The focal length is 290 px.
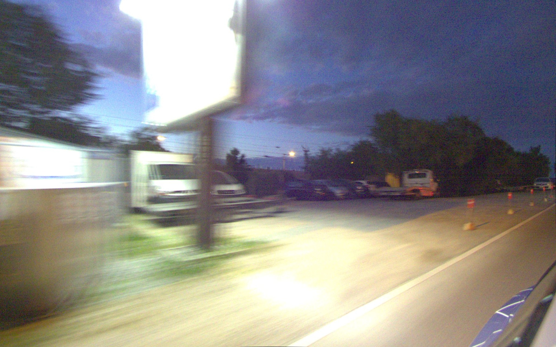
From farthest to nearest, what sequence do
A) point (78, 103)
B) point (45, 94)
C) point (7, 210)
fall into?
point (78, 103)
point (45, 94)
point (7, 210)

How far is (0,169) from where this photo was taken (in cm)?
409

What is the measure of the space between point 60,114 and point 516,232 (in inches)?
702

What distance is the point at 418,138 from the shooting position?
23.5 metres

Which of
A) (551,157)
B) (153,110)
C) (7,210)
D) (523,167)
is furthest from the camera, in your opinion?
(551,157)

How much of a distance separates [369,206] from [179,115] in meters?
11.5

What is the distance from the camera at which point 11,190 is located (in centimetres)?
321

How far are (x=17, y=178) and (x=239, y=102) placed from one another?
3469 mm

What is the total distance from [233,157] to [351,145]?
70.1ft

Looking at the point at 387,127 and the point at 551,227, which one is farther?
the point at 387,127

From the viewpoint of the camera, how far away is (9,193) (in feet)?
10.5

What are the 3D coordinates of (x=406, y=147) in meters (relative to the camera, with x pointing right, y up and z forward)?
(11.17, 1.88, 24.27)

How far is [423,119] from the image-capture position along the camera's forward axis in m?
23.2

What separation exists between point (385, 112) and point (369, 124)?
2.40 m

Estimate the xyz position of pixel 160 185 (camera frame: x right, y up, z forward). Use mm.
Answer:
(-4154, -536, 10471)

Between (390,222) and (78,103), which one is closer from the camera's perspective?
(390,222)

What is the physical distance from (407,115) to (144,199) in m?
22.9

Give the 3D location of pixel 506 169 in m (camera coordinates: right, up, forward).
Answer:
(27.21, 0.05, 33.74)

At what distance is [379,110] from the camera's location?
27.9 metres

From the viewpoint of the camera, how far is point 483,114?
2829cm

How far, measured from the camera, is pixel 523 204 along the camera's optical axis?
1556cm

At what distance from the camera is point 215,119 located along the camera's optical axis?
19.1ft

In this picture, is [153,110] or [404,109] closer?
[153,110]
